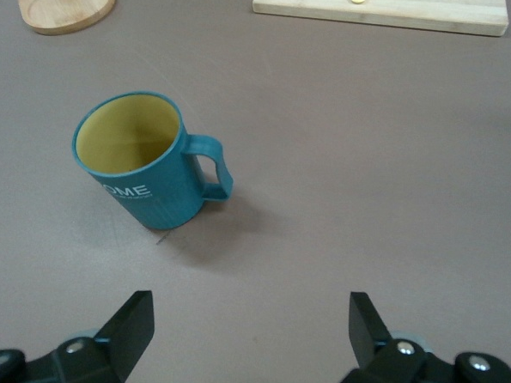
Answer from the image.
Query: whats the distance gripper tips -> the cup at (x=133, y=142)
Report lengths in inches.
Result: 8.2 inches
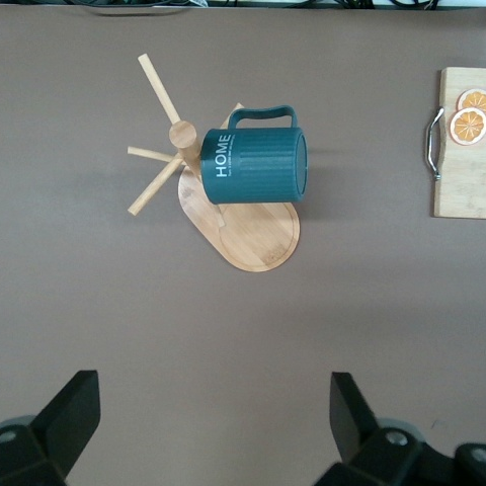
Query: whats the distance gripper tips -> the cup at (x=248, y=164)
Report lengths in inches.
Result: 10.4 inches
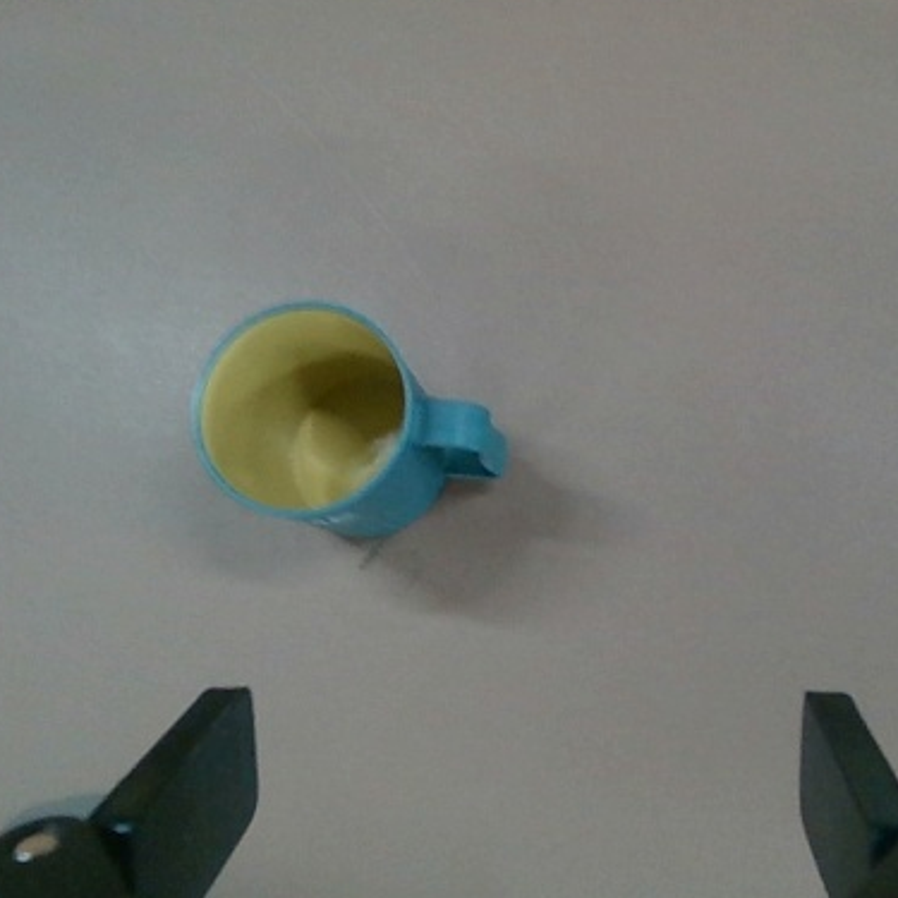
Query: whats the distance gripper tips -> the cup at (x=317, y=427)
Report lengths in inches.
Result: 11.7 inches
